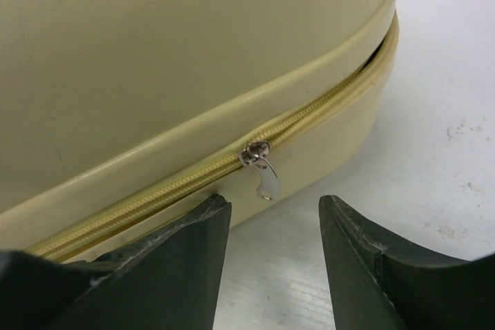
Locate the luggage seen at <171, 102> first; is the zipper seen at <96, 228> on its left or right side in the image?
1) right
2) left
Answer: 2
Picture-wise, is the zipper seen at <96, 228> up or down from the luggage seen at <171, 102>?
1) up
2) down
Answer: 2
